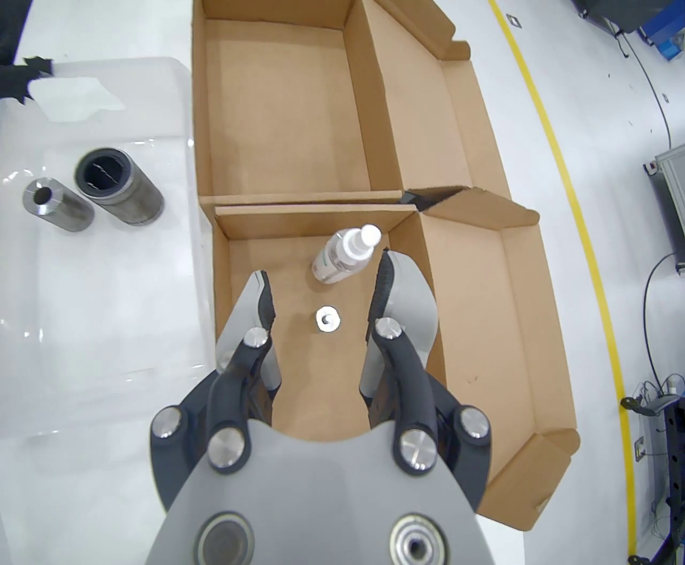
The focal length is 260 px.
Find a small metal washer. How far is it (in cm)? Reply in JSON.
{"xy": [329, 319], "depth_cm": 29.8}
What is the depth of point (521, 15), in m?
1.661
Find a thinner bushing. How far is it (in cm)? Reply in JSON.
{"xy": [55, 205], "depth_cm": 21.8}
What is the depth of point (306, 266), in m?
0.312
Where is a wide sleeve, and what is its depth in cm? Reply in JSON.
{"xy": [119, 184], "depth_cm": 21.5}
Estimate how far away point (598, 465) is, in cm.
117.6
